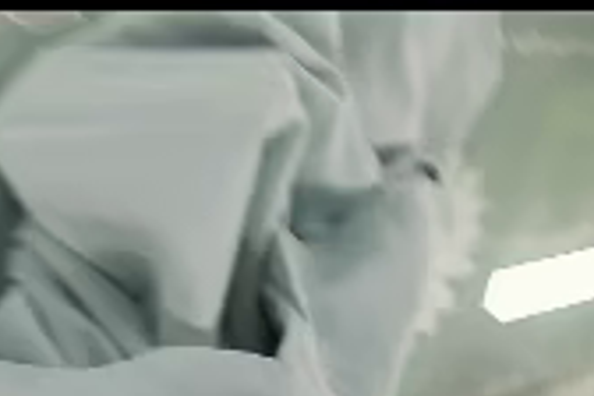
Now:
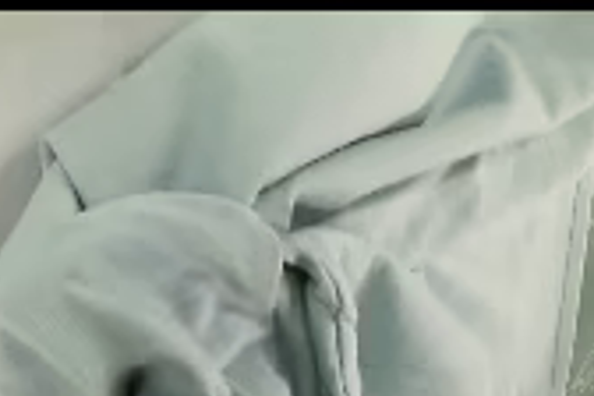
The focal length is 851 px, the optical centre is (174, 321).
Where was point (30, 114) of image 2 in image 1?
out of view
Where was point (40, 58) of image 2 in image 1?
out of view
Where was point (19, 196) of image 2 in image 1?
out of view
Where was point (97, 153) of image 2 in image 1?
out of view
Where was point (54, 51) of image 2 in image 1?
out of view
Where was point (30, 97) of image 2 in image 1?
out of view
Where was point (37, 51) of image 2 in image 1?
out of view
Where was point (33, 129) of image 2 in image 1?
out of view
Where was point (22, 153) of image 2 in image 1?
out of view
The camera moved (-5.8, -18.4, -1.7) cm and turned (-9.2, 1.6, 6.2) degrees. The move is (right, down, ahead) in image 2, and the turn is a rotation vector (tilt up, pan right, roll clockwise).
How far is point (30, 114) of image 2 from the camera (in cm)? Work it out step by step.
Match in image 1: out of view, so can't triangulate
Estimated depth ≈ 18.9 cm
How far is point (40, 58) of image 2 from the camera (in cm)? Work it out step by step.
Match in image 1: out of view, so can't triangulate
Estimated depth ≈ 18.5 cm
